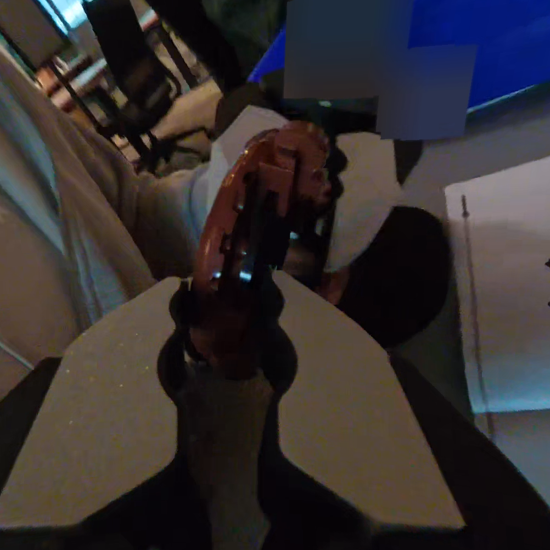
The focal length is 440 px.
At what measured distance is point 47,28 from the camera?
1996 mm

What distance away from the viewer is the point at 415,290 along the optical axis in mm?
288

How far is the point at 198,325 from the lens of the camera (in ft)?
0.41

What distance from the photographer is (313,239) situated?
0.543 ft

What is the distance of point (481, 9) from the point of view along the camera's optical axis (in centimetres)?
35.6

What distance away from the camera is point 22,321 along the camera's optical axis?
0.23m

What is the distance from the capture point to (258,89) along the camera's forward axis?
0.24 metres

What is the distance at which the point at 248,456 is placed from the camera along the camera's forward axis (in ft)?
0.86

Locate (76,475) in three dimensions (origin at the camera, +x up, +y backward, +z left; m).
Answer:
(-0.032, -0.064, 0.031)

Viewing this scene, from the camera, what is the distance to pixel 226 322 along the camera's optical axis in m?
0.12
